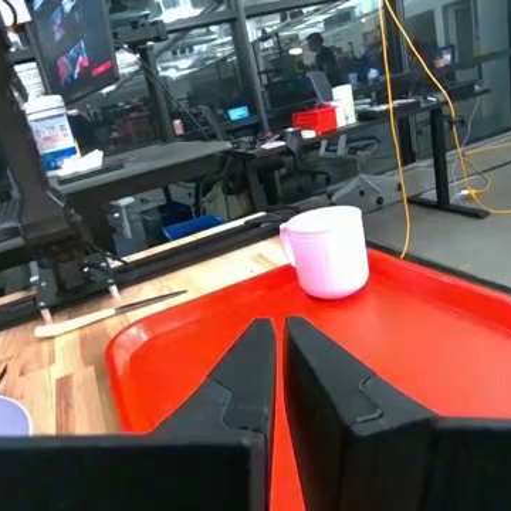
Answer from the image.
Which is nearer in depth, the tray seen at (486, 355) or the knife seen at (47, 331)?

the tray

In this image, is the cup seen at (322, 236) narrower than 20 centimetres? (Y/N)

Y

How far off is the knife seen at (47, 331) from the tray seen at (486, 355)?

54.8 centimetres

